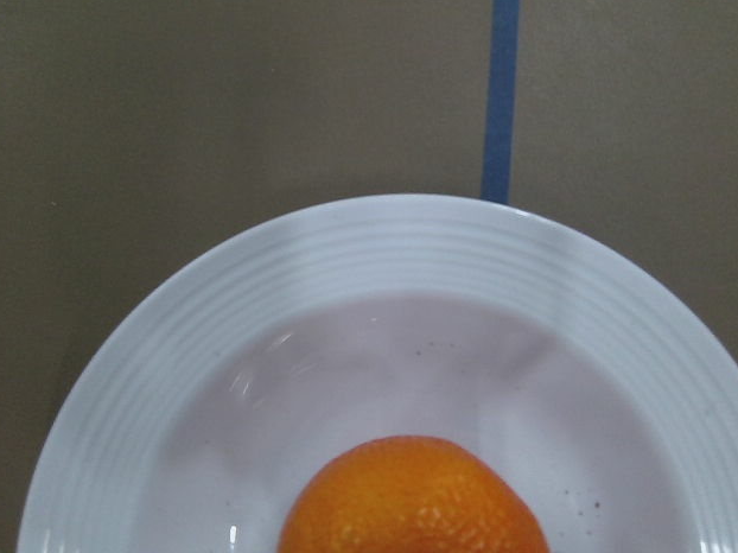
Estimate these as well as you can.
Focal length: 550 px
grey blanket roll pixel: No grey blanket roll visible.
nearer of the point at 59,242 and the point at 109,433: The point at 109,433.
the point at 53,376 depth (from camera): 0.190m.
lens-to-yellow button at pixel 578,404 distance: Not found.
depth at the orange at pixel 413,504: 0.132m.
